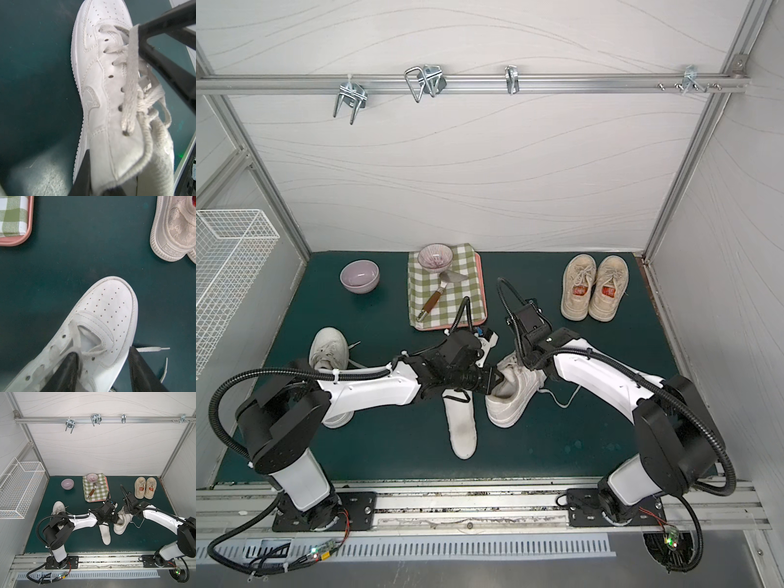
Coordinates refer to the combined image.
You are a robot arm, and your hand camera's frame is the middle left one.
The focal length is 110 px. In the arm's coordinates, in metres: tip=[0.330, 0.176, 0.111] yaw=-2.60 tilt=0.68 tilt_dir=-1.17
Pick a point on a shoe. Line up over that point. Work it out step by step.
Shoe: at (107, 311)
Where the gripper would land: (93, 336)
Gap right in the image ~ 0.015 m
Gap up in the image ~ 0.037 m
Image right, in the arm's axes = (cos(yaw), sin(yaw)) = (cos(-2.60), sin(-2.60)) = (-0.857, -0.516)
Image up, in the arm's axes = (-sin(yaw), cos(yaw)) = (0.516, -0.857)
Move = gap right * image right + gap up * image up = 0.015 * (-0.857, -0.516) + 0.037 * (0.516, -0.857) = (0.006, -0.039) m
Goal = tip + move = (0.330, 0.176) + (0.006, -0.039) = (0.336, 0.137) m
Distance to move = sqrt(0.006**2 + (-0.039)**2) = 0.039 m
Lined up before the move (within 0.02 m)? 0.039 >= 0.02, so no
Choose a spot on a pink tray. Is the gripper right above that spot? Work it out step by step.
Pink tray: at (9, 242)
Where the gripper would land: (93, 336)
Gap right in the image ~ -0.150 m
Gap up in the image ~ 0.147 m
Image right, in the arm's axes = (cos(yaw), sin(yaw)) = (cos(-2.60), sin(-2.60)) = (-0.857, -0.516)
Image up, in the arm's axes = (-sin(yaw), cos(yaw)) = (0.516, -0.857)
Move = gap right * image right + gap up * image up = -0.150 * (-0.857, -0.516) + 0.147 * (0.516, -0.857) = (0.204, -0.049) m
Goal = tip + move = (0.330, 0.176) + (0.204, -0.049) = (0.534, 0.127) m
Distance to move = sqrt(0.204**2 + (-0.049)**2) = 0.210 m
Lined up (within 0.02 m)? 0.210 >= 0.02, so no
